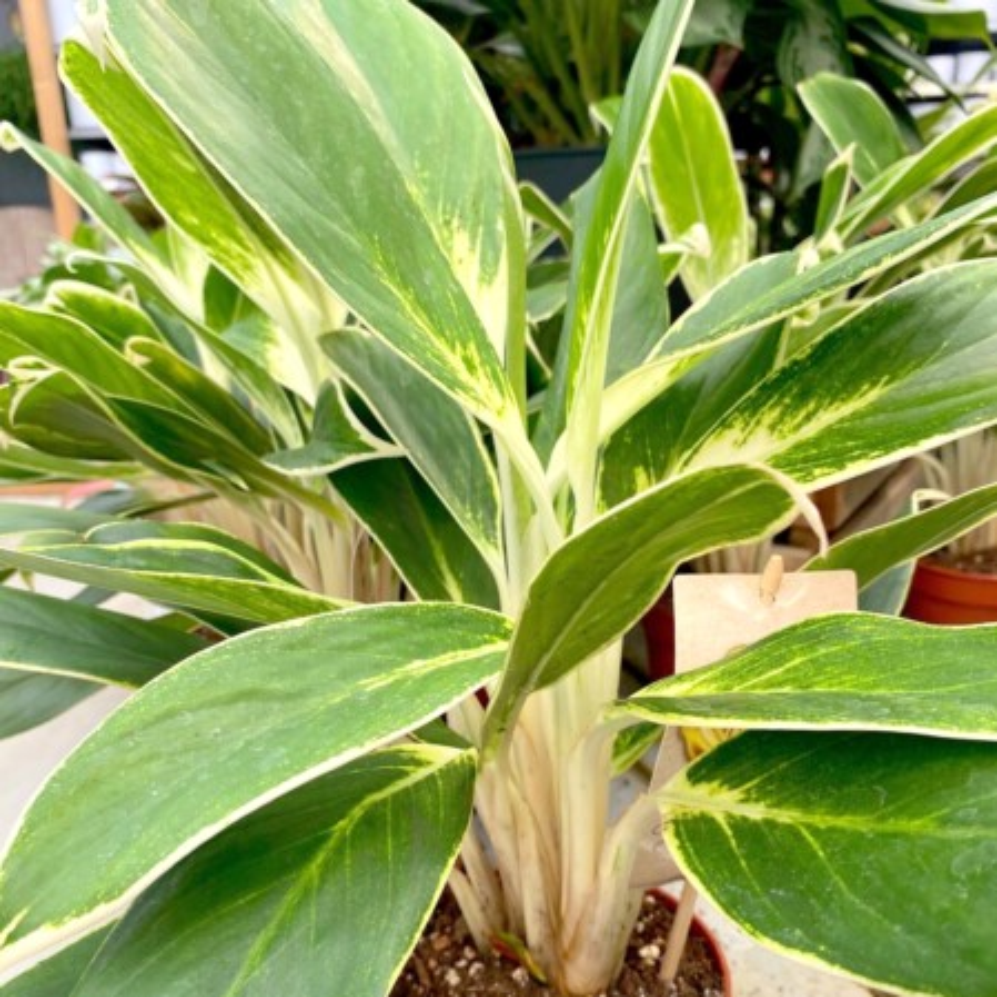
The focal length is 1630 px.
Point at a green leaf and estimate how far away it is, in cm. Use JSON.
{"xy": [207, 207], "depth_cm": 72.5}
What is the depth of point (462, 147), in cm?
63.0
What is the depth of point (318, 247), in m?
0.55
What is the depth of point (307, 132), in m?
0.57
